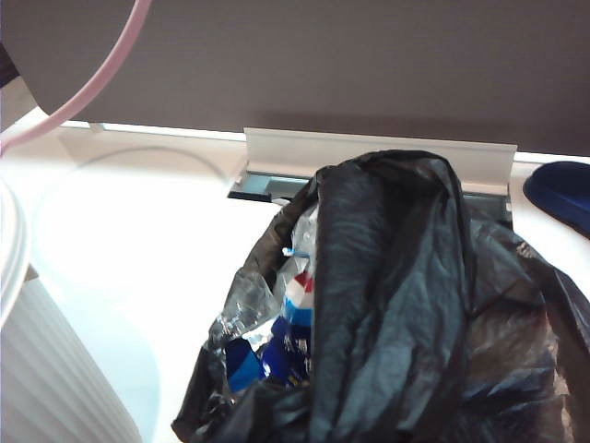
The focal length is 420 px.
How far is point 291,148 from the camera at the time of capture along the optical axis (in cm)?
62.9

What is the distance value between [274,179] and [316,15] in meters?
0.228

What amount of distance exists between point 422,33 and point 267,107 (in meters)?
0.241

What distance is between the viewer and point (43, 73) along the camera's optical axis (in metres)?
0.706

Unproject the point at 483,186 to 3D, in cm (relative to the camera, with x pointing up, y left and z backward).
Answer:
(4.5, -24.6, -56.5)

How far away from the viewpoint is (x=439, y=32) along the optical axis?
1.606 ft

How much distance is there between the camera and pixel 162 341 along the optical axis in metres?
0.438

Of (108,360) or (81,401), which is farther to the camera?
(108,360)

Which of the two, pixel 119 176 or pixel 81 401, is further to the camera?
pixel 119 176

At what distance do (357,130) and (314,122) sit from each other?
6.5cm

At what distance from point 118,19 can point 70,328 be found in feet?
1.627

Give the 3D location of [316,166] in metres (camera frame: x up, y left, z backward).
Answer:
(0.081, -0.025, -0.634)

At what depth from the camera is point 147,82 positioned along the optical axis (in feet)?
2.166

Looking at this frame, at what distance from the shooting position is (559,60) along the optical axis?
47.6cm

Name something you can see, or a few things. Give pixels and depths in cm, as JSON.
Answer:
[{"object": "blue slipper", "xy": [562, 189], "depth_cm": 50.4}]

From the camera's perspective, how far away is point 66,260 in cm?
54.1

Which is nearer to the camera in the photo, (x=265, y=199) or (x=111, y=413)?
(x=111, y=413)

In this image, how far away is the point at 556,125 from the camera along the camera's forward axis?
53.2 centimetres
